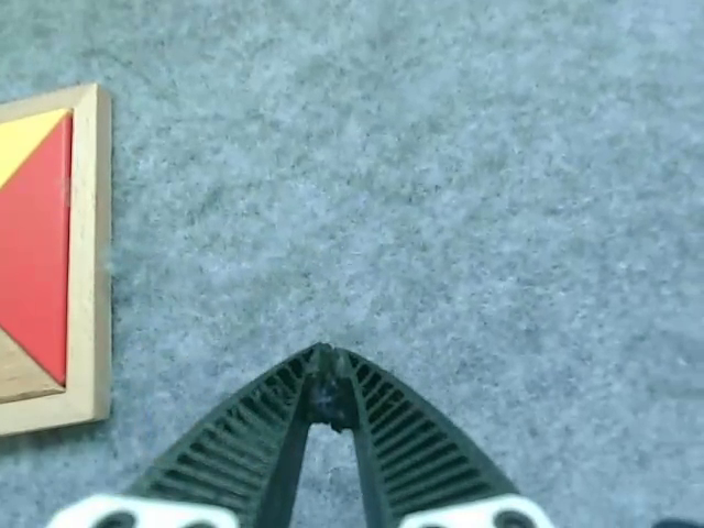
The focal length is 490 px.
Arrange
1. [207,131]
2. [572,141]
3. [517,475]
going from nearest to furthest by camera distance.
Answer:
[517,475] < [572,141] < [207,131]

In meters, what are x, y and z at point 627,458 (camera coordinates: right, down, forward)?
(0.068, 0.050, 0.129)

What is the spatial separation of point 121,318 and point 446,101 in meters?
0.128

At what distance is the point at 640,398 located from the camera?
0.132 metres

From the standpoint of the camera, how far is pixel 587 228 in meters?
0.146

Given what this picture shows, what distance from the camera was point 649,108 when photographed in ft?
0.500

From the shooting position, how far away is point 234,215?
0.544ft

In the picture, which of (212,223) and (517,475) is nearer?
(517,475)

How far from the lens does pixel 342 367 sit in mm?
116

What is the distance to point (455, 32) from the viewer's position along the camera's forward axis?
17.1 centimetres

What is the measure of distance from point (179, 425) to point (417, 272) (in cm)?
8.5

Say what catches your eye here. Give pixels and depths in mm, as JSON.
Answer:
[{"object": "tray", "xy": [91, 253], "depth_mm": 161}]

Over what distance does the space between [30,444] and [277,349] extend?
85 mm

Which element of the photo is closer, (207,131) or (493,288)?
(493,288)

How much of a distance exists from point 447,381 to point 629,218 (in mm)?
71

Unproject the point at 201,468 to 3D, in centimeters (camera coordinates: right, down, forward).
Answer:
(-2.8, 3.5, 8.6)

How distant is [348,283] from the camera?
0.153m

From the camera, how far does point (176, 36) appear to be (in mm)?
191
